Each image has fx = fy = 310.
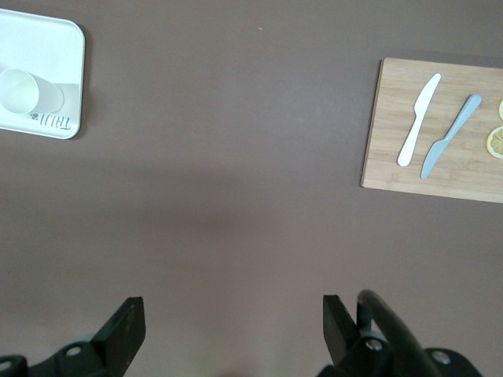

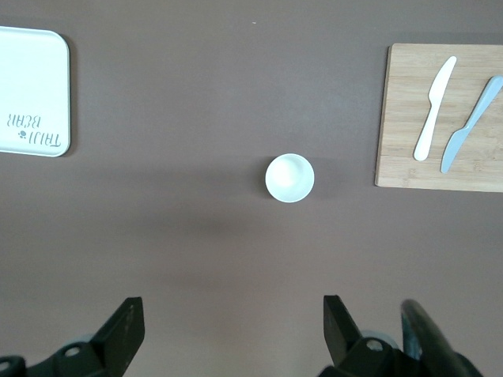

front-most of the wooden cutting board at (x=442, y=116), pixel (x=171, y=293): wooden cutting board at (x=442, y=116)
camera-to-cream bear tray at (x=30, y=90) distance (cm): 55.7
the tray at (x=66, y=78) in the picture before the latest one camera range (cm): 58.5
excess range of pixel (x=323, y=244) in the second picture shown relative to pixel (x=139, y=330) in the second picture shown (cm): 43.1
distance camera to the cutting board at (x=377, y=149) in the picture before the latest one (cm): 57.0
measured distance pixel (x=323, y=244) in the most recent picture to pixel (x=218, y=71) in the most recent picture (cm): 36.7
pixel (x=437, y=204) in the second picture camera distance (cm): 54.9
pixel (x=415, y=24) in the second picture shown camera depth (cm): 50.1
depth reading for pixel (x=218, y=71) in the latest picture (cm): 53.4
